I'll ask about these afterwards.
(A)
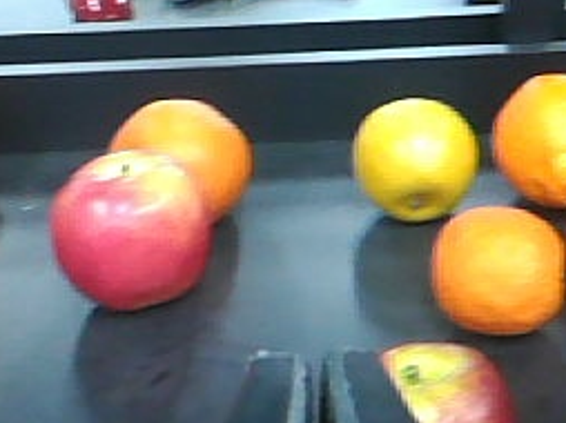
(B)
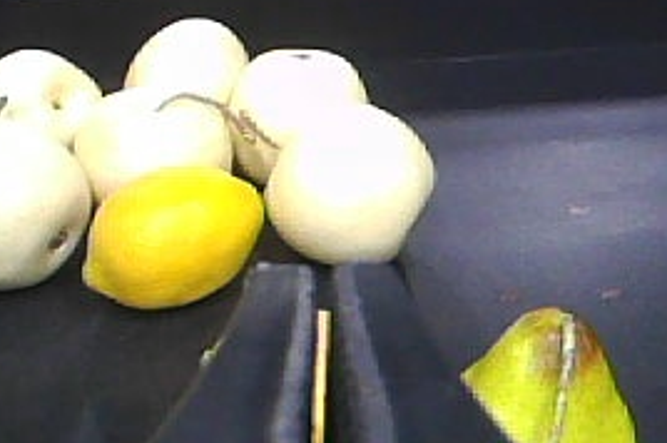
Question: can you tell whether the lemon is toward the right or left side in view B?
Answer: left

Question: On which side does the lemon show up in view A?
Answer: right

